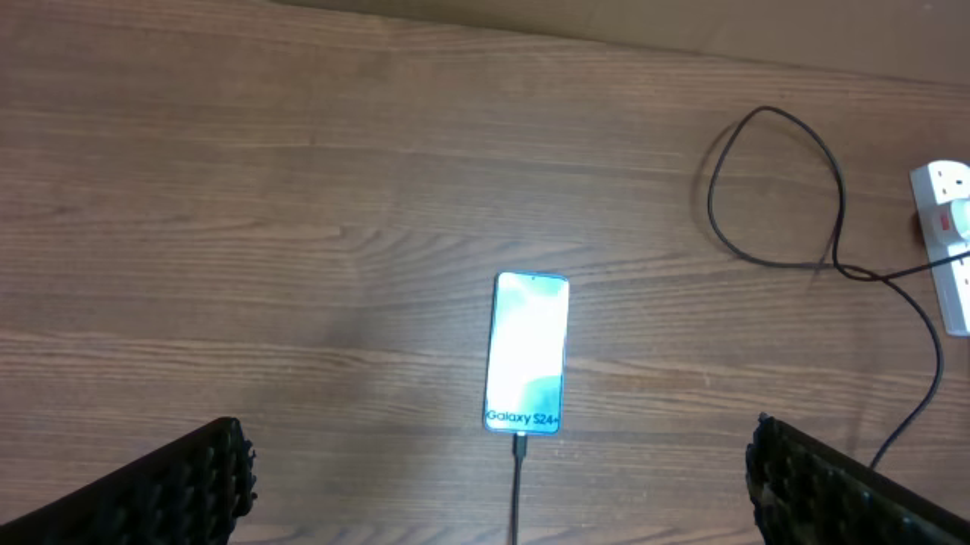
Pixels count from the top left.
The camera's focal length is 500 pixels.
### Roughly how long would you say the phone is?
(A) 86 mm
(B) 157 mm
B

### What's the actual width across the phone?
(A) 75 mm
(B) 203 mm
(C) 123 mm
A

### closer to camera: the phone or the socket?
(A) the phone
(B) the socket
A

